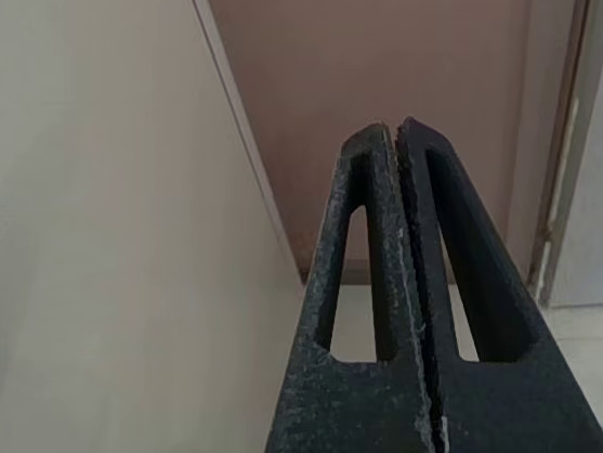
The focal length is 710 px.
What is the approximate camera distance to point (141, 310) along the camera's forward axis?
1.213 feet

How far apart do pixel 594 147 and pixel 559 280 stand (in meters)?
0.230

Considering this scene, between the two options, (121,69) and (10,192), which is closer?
(10,192)

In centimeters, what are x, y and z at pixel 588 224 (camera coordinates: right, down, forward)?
(30.7, -0.2, 74.6)

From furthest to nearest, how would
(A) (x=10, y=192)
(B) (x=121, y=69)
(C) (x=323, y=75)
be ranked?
(C) (x=323, y=75) > (B) (x=121, y=69) > (A) (x=10, y=192)

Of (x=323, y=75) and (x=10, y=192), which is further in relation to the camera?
(x=323, y=75)

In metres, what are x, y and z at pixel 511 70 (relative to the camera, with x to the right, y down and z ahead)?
(0.192, -0.142, 0.630)

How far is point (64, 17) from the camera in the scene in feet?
0.958

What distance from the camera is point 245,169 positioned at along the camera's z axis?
22.71 inches

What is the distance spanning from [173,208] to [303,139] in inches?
13.65

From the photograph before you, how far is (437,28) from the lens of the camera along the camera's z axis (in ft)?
1.974

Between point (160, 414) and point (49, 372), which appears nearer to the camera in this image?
point (49, 372)

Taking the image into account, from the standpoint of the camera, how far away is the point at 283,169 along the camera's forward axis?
0.797 m

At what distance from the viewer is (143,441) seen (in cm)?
37.0

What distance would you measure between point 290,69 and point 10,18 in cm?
42.6

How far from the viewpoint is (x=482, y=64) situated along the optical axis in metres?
0.630

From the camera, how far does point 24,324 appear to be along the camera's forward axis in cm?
26.5

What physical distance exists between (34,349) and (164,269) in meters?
0.133

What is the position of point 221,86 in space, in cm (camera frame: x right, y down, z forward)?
(-5.9, -10.4, 51.8)

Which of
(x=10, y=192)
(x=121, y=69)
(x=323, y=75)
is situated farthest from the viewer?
(x=323, y=75)

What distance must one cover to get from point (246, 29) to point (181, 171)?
241 mm

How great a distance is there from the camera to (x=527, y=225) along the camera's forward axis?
0.809 m

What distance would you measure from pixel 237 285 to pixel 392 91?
256mm
